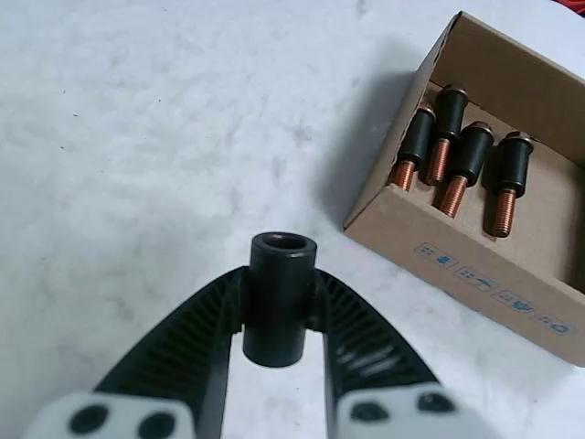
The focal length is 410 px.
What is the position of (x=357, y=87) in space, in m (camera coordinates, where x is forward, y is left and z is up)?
(0.278, -0.046, 0.084)

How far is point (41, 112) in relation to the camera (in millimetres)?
228

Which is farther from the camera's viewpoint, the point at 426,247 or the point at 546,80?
the point at 546,80

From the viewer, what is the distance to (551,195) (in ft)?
0.866

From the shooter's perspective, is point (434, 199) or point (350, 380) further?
point (434, 199)

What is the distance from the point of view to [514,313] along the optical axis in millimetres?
197

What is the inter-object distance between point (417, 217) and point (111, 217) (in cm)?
14.7

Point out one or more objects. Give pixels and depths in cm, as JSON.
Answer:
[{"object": "black sleeve", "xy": [276, 324], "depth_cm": 12.3}]

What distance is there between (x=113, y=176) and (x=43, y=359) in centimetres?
9.3

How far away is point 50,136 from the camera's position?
8.75 inches

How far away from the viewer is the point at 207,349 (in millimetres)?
95

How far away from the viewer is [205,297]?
4.57 inches

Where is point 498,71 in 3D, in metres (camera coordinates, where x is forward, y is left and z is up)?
(0.251, -0.127, 0.085)

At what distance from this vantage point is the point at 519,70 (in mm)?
245

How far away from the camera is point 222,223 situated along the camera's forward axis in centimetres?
21.8

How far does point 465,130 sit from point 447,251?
3.92 inches

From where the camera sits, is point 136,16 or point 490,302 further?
point 136,16

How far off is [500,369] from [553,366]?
0.030m
